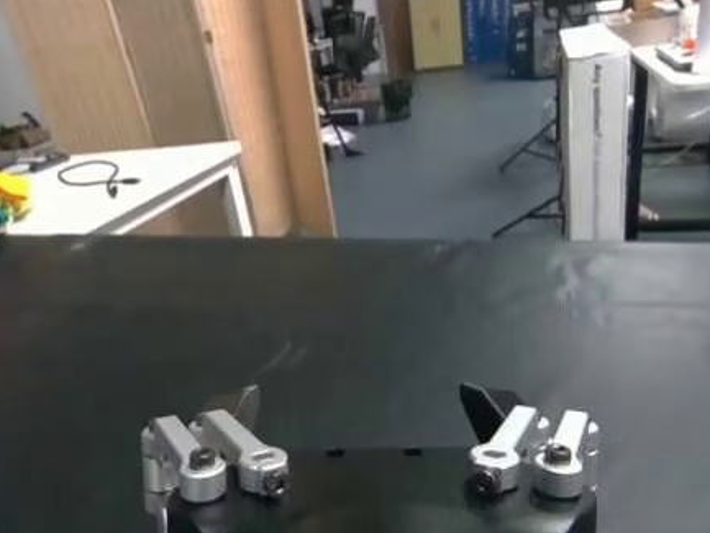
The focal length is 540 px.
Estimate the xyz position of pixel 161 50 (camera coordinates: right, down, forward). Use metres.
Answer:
(-0.744, -0.830, 2.046)

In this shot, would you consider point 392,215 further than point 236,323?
Yes

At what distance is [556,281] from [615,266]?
5.9cm

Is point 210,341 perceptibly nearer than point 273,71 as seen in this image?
Yes

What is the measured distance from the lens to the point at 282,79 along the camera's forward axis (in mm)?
2317

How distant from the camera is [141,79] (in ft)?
7.138

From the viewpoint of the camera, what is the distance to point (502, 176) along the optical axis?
129.40 inches

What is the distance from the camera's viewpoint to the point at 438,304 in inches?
19.43

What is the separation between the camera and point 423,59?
254.88 inches

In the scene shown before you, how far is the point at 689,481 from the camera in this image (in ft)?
0.960

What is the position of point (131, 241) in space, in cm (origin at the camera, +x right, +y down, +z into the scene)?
(-32.2, -3.5, 76.7)

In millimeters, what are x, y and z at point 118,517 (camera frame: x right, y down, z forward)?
(-146, 155, 325)

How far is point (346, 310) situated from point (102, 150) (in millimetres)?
2269

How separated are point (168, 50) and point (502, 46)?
511.4 centimetres

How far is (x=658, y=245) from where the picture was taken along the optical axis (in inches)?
20.80

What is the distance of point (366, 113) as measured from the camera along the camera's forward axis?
5.235 m

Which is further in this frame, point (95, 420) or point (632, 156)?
point (632, 156)

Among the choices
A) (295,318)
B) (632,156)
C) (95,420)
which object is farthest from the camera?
(632,156)

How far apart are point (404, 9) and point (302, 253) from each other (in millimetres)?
6398

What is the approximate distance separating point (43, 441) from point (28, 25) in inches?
92.17

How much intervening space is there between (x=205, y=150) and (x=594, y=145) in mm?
903

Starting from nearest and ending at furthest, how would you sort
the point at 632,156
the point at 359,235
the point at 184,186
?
the point at 184,186, the point at 632,156, the point at 359,235

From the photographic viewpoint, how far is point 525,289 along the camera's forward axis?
1.611 ft
